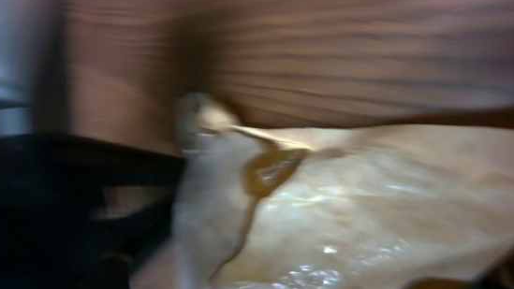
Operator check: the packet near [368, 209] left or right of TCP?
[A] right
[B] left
A
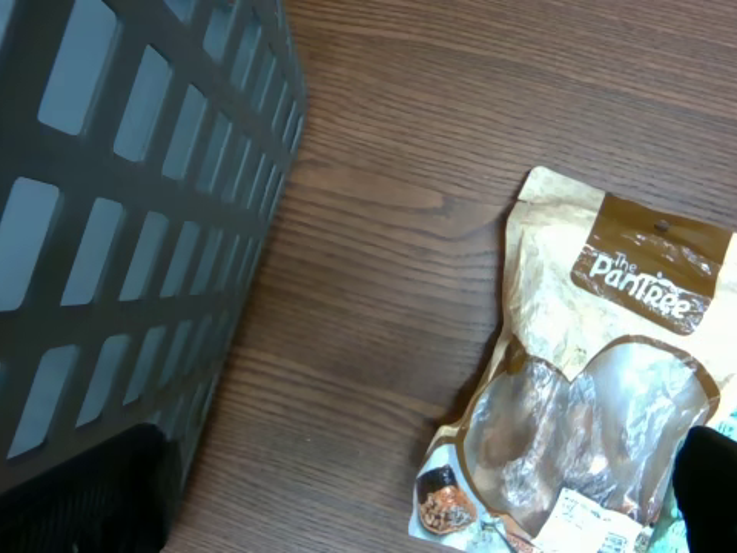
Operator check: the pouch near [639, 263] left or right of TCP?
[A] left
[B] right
B
